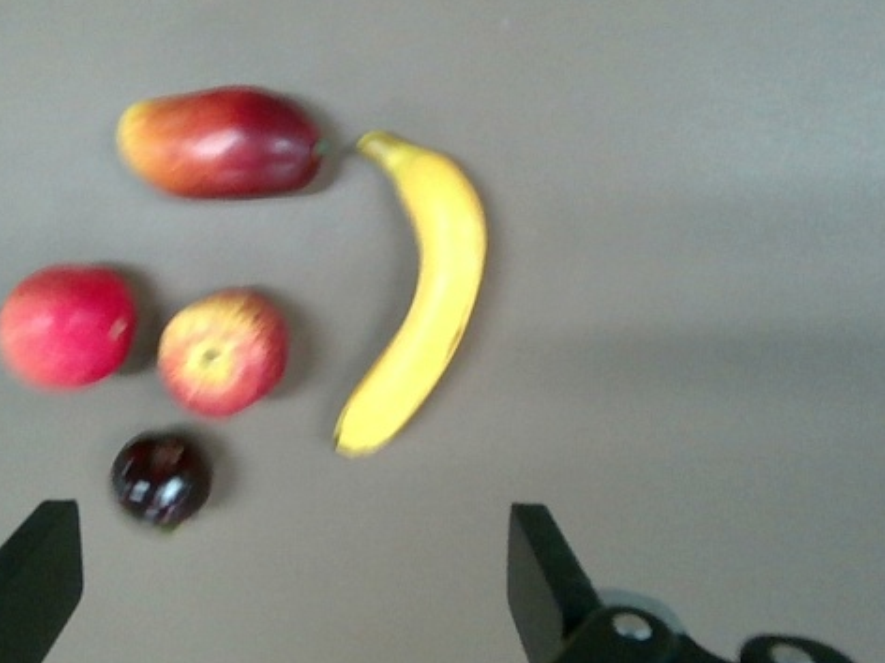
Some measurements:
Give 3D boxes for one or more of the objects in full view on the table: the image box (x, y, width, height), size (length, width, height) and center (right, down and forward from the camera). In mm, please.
yellow banana: [334, 131, 154, 326]; [187, 75, 41]; [-18, -19, 428] mm
red apple: [158, 288, 131, 130]; [69, 64, 65]; [-122, 8, 423] mm
dark purple plum: [111, 431, 101, 99]; [57, 50, 53]; [-168, 86, 446] mm

